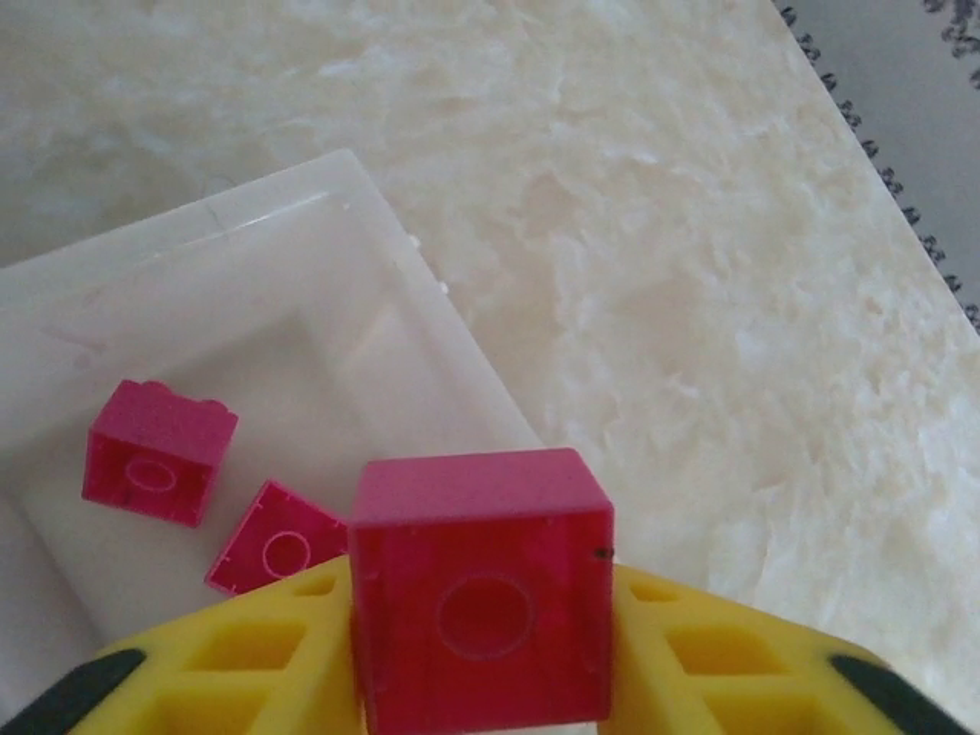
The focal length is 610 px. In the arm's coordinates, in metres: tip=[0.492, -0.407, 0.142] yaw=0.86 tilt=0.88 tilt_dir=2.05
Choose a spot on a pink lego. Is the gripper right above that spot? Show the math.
Pink lego: pixel (483, 582)
Where the gripper would land: (484, 592)
Error right in the image: about -0.009 m
Error up in the image: about 0.001 m
Image right, in the arm's axes = (cos(yaw), sin(yaw)) = (cos(0.86), sin(0.86)) = (0.652, 0.758)
Image up, in the arm's axes = (-sin(yaw), cos(yaw)) = (-0.758, 0.652)
Move = error right * image right + error up * image up = -0.009 * (0.652, 0.758) + 0.001 * (-0.758, 0.652) = (-0.007, -0.006) m
Goal = tip + move = (0.492, -0.407) + (-0.007, -0.006) = (0.485, -0.413) m
Distance to move = sqrt((-0.007)^2 + (-0.006)^2) = 0.009 m
Lined up (within 0.02 m)? 0.009 < 0.02, so yes
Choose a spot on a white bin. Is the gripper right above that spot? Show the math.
White bin: pixel (397, 235)
Where the gripper would land: (484, 592)
Error right in the image: about -0.008 m
Error up in the image: about 0.083 m
Image right, in the arm's axes = (cos(yaw), sin(yaw)) = (cos(0.86), sin(0.86)) = (0.652, 0.758)
Image up, in the arm's axes = (-sin(yaw), cos(yaw)) = (-0.758, 0.652)
Move = error right * image right + error up * image up = -0.008 * (0.652, 0.758) + 0.083 * (-0.758, 0.652) = (-0.068, 0.048) m
Goal = tip + move = (0.492, -0.407) + (-0.068, 0.048) = (0.424, -0.359) m
Distance to move = sqrt((-0.068)^2 + 0.048^2) = 0.083 m
Lined up (within 0.02 m)? 0.083 >= 0.02, so no
